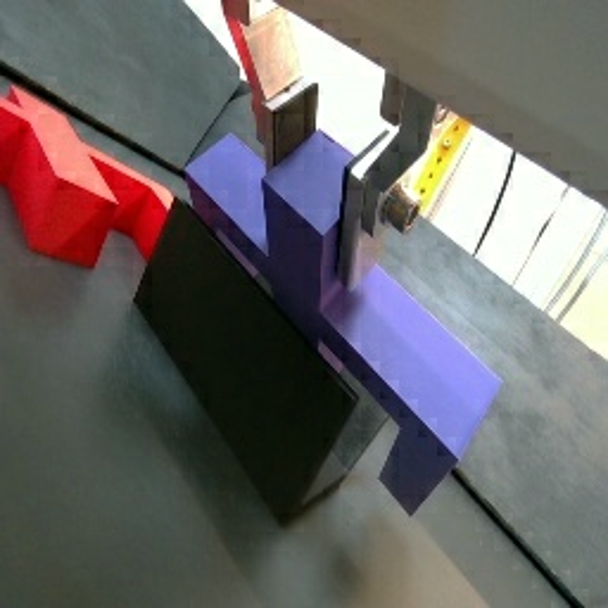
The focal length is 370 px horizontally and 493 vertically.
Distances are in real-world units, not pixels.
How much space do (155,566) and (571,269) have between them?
2.008 ft

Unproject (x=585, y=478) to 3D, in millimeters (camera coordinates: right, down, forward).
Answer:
(253, 113, 323)

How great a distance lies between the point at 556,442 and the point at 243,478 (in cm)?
32.3

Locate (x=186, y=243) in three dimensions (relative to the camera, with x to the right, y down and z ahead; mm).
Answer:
(-54, -23, 181)

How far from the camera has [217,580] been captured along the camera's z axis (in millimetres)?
110

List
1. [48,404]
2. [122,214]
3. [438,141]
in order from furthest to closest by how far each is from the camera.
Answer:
[438,141] → [122,214] → [48,404]

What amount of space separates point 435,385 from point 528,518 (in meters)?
0.248

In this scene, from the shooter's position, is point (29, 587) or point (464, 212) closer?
point (29, 587)

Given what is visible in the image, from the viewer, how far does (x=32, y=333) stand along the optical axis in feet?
0.440

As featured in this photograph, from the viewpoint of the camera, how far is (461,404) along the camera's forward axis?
0.131 meters

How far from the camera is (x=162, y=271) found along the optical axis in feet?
0.615

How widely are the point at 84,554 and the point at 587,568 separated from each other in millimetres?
358

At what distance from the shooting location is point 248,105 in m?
0.614

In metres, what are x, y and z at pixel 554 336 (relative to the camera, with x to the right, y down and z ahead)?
(0.279, 0.024, 0.398)

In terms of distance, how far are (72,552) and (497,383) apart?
5.44 inches

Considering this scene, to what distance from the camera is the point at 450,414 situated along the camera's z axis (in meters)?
0.130

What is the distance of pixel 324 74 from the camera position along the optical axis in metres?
0.664

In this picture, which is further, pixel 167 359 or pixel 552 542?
pixel 552 542

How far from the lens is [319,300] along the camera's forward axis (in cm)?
14.0

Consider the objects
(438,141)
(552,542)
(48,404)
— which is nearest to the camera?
(48,404)

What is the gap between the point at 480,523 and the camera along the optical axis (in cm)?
28.4

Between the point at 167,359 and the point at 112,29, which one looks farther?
the point at 112,29

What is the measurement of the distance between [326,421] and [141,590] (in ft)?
0.235
